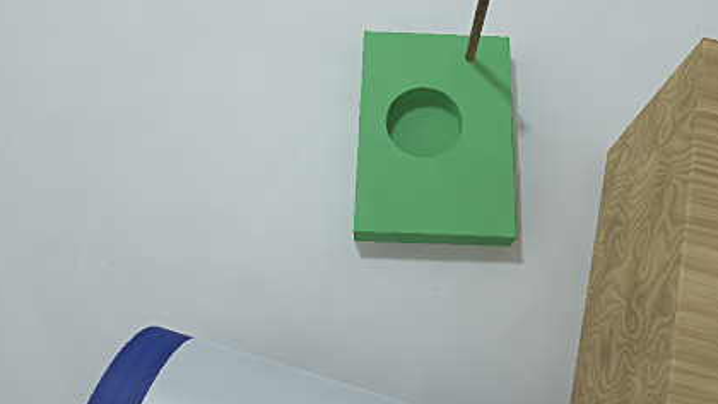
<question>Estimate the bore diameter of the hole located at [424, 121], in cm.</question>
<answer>3.3</answer>
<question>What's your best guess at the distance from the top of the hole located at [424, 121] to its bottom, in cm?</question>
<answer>1.1</answer>
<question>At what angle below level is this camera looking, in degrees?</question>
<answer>72</answer>
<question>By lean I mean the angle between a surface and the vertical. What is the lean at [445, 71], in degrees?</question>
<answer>90</answer>
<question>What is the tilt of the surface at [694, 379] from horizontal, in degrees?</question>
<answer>0</answer>
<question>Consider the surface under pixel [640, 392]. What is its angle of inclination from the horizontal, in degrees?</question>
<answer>90</answer>
